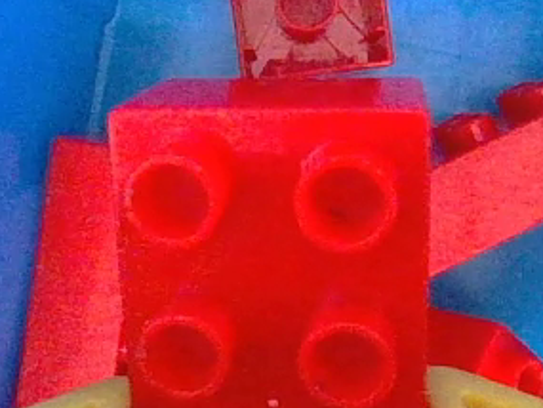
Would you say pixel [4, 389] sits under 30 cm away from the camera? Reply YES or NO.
YES.
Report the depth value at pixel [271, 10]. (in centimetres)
15.4
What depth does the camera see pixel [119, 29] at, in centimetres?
17.1
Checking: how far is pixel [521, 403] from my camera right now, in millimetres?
82
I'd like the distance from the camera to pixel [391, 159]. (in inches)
2.8
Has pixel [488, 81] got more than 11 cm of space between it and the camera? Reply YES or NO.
YES.
